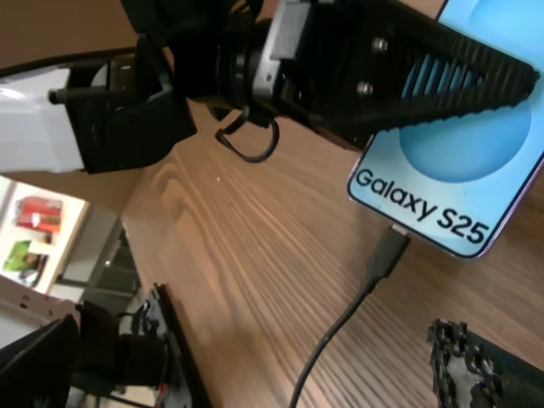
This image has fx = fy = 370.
**Camera distance of pixel [205, 253], in mm?**
Looks like 528 millimetres.

**Which one is farther, camera-wise: pixel [206, 207] or pixel [122, 391]?**
Pixel [206, 207] is the more distant one.

**How far off is pixel [128, 319] from whoever took this picture, in mm?**
571 millimetres from the camera.

**Taking pixel [6, 389] as the reference, how far behind it is pixel [469, 177] in depth, in mm?**
It's 92 millimetres farther away.

**If I drew a straight line from pixel [6, 389] to pixel [469, 177], how long would it be, in mm?**
About 168 millimetres, straight-line.

**Looking at this photo, what's the depth of pixel [331, 101], in mm?**
I'd estimate 178 millimetres.

**Measure pixel [205, 253] to pixel [122, 391], straight line. Answer in mm.**
199 millimetres or so.

